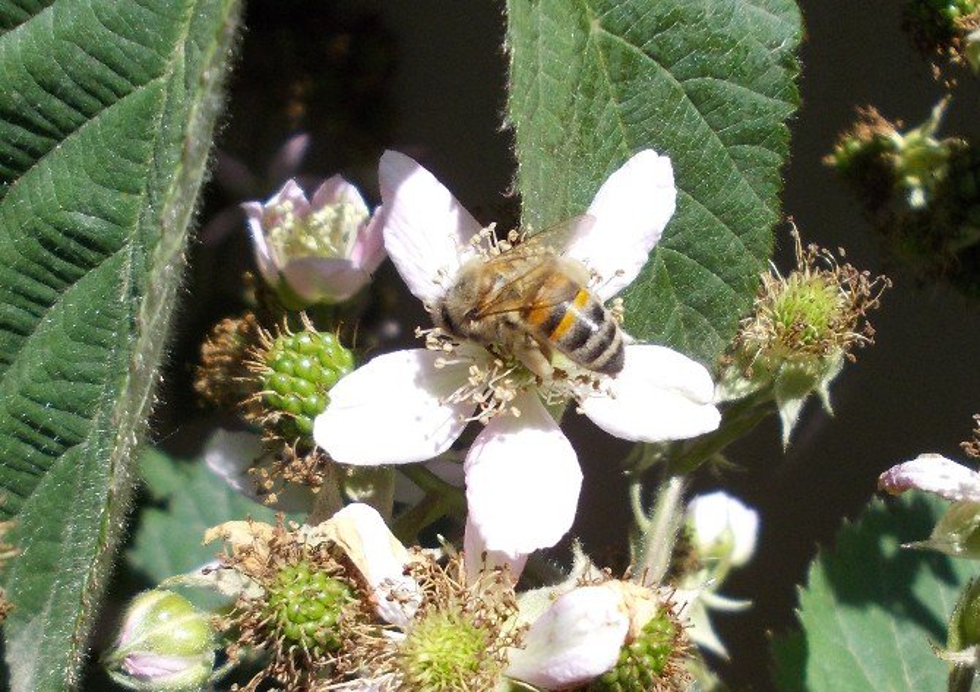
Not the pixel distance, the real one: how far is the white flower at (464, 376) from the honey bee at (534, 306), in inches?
Close to 0.5 in.
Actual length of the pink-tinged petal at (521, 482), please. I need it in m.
That's around 0.012 m.
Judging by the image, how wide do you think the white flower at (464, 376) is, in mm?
It measures about 29 mm.
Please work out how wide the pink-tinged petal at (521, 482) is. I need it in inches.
Looks like 0.3 in.
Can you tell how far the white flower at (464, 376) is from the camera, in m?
It's 0.153 m away.
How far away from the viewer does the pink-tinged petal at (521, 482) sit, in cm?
It's roughly 14.4 cm from the lens.
